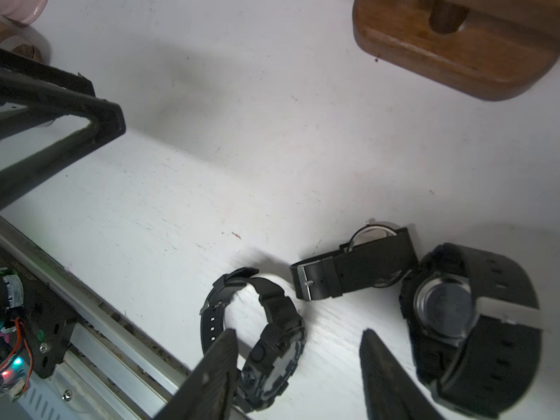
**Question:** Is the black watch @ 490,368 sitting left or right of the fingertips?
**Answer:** Right.

